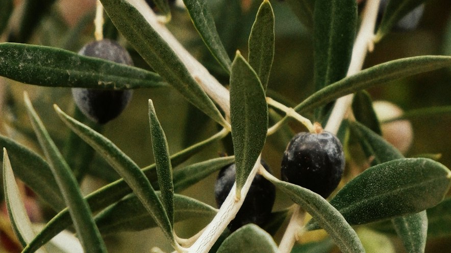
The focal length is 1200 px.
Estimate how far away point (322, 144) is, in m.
0.25
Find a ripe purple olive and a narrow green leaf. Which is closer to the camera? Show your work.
Ripe purple olive: pixel (100, 97), depth ≈ 27.6 cm
Narrow green leaf: pixel (75, 210), depth ≈ 22.5 cm
Depths: 22.5 < 27.6
Closer: narrow green leaf
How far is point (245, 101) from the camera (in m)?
0.23
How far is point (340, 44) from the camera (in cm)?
27.2
